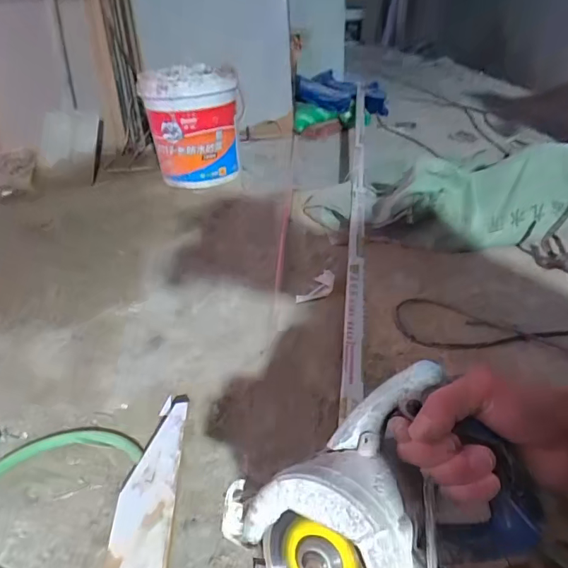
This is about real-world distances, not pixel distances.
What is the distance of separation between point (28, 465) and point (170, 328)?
33.0 centimetres

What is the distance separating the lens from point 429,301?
868 millimetres

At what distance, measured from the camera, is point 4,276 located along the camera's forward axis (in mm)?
1023

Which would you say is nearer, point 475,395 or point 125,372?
point 475,395

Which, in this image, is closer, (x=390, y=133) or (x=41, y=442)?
(x=41, y=442)

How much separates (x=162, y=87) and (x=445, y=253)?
101.2 cm

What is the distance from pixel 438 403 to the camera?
31.2cm

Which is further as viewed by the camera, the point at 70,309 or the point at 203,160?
the point at 203,160

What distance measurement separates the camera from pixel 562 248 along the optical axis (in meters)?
1.030

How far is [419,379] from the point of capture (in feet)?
1.079

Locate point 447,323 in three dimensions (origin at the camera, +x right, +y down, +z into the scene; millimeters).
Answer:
(304, 74, 827)

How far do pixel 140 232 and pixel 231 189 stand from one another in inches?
15.22

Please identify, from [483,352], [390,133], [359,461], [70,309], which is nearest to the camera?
[359,461]

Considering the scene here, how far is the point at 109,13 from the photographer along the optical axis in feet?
6.108

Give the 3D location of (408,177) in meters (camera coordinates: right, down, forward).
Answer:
(0.270, -0.231, 0.964)

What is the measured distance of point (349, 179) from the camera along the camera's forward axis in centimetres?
124.4

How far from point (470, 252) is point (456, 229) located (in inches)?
2.50

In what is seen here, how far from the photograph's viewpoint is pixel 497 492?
0.291 m

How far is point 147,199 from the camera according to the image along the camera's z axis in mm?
1499

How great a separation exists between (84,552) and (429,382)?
462 millimetres

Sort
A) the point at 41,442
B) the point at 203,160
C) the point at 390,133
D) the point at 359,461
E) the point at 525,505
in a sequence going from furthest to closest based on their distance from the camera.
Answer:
1. the point at 390,133
2. the point at 203,160
3. the point at 41,442
4. the point at 359,461
5. the point at 525,505

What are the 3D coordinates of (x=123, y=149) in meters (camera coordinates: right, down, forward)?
(-0.708, -0.595, 1.967)

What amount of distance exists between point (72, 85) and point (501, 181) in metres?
1.650
